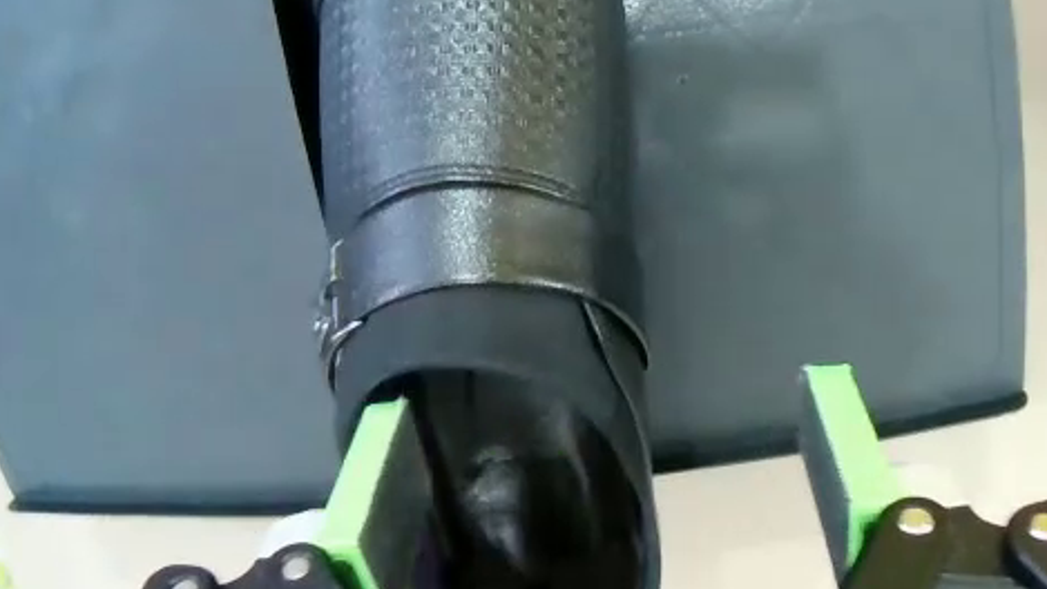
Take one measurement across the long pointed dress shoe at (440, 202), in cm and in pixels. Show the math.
Real size ≈ 7.1 cm
Edge pixels: (324, 210), (627, 190)
Size in pixels = sqrt((627 - 324)^2 + (210 - 190)^2) = 304 px
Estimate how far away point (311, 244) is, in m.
0.251
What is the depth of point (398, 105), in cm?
17.6
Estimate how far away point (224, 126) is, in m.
0.243
